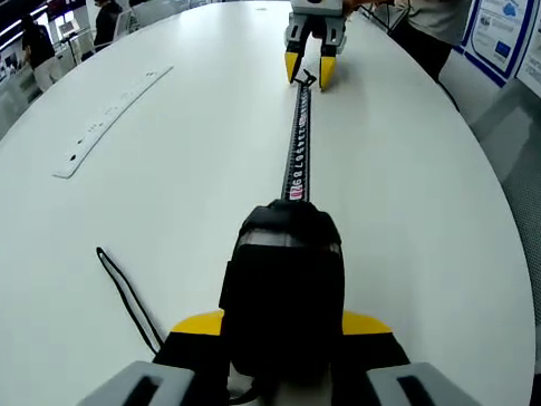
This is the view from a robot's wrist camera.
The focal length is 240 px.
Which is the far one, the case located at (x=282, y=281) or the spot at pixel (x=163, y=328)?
the spot at pixel (x=163, y=328)
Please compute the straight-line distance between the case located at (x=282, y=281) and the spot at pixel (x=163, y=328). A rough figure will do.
about 4 in
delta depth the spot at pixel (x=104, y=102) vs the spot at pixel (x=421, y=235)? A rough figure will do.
about 6 in
